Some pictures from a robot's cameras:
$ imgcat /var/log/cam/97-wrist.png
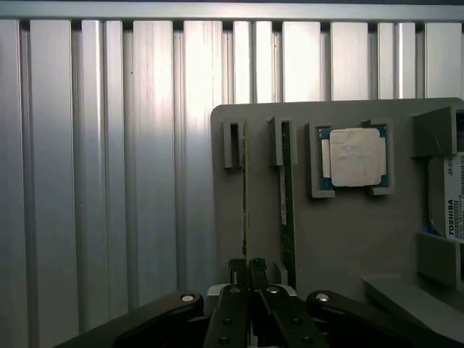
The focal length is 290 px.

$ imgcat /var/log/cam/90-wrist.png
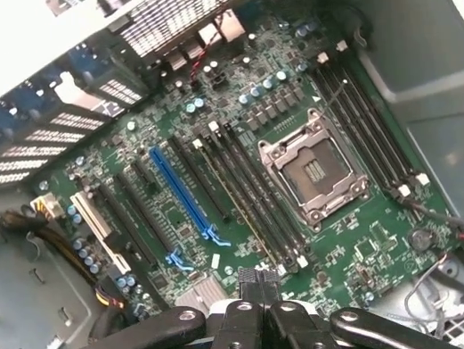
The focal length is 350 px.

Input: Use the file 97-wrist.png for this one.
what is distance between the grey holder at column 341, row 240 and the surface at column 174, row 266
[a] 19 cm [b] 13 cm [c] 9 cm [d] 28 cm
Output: b
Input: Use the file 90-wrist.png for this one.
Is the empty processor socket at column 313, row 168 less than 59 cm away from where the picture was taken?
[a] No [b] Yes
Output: b
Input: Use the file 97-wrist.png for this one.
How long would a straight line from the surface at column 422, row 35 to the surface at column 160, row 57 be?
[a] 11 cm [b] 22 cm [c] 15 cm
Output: b
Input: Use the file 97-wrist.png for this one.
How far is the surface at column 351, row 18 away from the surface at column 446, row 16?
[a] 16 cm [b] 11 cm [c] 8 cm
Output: c
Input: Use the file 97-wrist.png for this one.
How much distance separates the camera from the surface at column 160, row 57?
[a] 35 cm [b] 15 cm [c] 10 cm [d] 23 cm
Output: d
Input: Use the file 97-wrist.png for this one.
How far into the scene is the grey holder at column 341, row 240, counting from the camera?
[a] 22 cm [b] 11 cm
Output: a
